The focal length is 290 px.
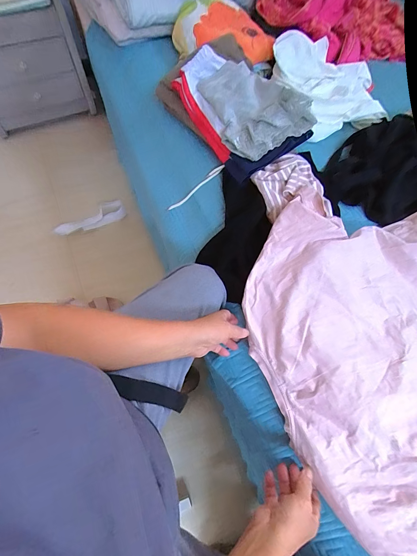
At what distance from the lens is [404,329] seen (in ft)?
1.69

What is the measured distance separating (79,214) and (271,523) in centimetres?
119.1

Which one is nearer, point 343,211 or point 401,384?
point 401,384

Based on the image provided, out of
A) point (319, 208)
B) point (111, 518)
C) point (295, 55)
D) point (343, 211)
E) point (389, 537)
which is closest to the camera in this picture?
point (111, 518)

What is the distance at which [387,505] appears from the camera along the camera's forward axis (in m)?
0.41

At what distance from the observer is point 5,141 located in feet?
4.69

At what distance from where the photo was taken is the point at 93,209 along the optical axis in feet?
4.04

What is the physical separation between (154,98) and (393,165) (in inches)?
26.62

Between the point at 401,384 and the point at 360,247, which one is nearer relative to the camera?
the point at 401,384

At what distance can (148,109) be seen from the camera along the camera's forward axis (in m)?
0.90

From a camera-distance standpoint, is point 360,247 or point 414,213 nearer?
point 360,247

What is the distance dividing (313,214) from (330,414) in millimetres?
358

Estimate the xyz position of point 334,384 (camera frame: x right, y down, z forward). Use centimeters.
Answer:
(20.8, 17.6, 47.6)

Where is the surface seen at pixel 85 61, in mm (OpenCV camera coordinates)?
(-576, -1013, 1349)

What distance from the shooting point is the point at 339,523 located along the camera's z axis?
0.45m

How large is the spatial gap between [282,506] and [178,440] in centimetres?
54.7

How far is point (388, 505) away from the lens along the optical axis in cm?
41.1

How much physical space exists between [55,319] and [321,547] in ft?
1.77

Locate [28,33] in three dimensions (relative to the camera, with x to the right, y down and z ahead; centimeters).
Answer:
(-67.6, -91.6, 108.4)

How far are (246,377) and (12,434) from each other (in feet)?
1.42

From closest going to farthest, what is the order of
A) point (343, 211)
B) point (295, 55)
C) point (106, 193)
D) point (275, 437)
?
1. point (275, 437)
2. point (343, 211)
3. point (295, 55)
4. point (106, 193)

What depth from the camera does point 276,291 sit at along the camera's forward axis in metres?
0.55

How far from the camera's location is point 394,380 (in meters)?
0.47
